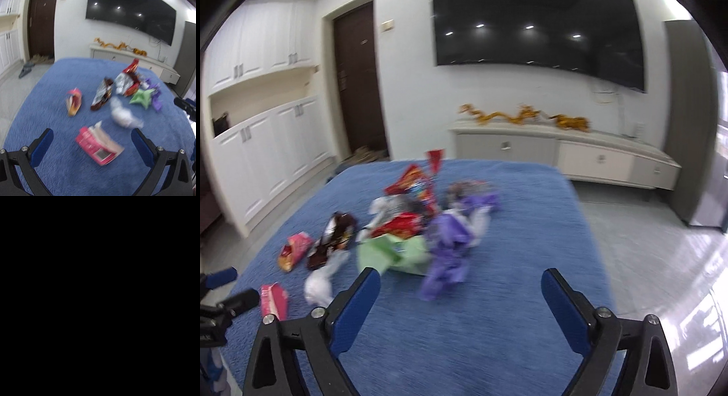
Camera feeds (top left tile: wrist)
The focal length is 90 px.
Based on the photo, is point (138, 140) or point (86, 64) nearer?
point (138, 140)

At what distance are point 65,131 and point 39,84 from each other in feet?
0.661

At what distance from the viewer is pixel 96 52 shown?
1.089 m

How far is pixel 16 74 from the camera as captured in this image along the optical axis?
118.0 centimetres

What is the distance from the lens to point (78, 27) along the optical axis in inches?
41.56

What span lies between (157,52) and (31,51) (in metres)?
2.831

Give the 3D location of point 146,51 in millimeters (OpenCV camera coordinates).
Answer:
(867, -831, 1330)

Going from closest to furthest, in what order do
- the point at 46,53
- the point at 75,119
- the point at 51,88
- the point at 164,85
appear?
the point at 75,119 < the point at 51,88 < the point at 164,85 < the point at 46,53

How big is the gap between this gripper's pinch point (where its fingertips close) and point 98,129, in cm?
1.8

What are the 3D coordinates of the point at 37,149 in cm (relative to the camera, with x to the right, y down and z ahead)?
(-5.5, 4.7, 6.1)

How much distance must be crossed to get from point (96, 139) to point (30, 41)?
2570mm

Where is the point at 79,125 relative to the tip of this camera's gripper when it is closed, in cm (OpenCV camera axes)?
(-3.0, 1.7, 5.1)

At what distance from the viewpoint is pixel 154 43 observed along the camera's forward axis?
1.211 metres

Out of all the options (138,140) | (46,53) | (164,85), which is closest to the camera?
(138,140)

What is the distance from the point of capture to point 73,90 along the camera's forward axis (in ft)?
0.694

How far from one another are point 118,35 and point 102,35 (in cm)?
24.8

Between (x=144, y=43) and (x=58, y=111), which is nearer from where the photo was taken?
(x=58, y=111)

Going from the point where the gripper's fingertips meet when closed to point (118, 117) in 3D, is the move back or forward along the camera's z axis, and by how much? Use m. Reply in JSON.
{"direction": "forward", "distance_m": 0.050}

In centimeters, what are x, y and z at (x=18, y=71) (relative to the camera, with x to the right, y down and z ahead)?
(-158.2, -56.6, 128.6)

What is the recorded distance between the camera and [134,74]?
0.950ft

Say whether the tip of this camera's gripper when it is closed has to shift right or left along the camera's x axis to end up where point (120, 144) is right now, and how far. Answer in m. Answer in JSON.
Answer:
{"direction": "right", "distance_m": 0.053}

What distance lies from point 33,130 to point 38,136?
0.017 metres

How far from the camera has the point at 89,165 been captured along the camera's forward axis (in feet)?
0.400

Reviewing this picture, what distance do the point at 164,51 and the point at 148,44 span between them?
40.3 centimetres

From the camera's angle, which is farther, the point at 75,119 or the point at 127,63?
the point at 127,63

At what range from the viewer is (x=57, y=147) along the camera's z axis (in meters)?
0.136

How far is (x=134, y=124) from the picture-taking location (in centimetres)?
17.5
